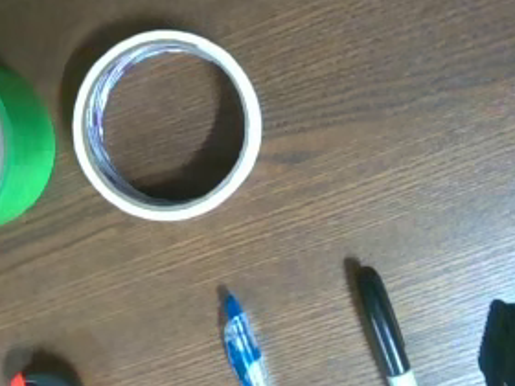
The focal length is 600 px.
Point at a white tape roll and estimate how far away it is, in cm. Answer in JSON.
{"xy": [155, 43], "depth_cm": 28.9}
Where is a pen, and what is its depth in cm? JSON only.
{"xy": [243, 353], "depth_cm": 29.4}
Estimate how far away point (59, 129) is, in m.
0.32
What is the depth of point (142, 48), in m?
0.29
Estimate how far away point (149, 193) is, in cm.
30.9
